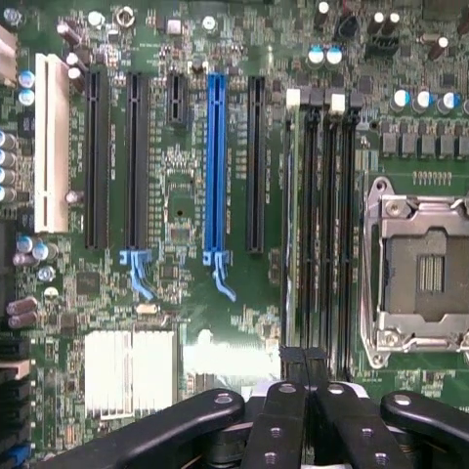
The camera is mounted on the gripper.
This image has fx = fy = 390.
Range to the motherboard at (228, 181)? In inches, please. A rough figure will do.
Its depth is about 8 in.
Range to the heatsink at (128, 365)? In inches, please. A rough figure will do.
Its depth is about 8 in.
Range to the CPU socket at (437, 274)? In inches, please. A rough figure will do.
Its depth is about 8 in.
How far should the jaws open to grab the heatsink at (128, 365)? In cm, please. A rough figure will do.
Probably around 4 cm.
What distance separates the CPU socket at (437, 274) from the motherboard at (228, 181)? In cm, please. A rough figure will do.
Approximately 12 cm.
